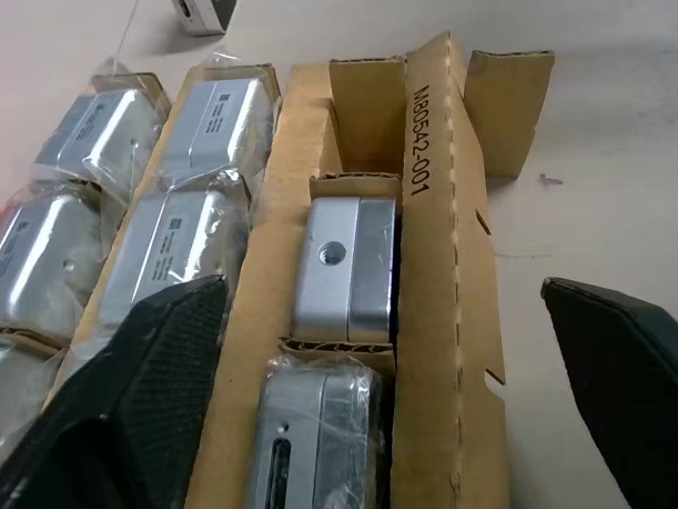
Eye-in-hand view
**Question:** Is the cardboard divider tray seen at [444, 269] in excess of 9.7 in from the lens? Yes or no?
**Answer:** no

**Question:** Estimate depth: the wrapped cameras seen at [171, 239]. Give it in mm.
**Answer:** 108 mm

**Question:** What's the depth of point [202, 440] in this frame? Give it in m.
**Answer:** 0.089 m

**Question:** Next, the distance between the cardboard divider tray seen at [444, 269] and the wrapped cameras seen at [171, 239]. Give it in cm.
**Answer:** 6.6 cm

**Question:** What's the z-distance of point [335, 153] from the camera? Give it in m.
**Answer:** 0.150 m

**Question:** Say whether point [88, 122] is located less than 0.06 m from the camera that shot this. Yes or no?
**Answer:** no

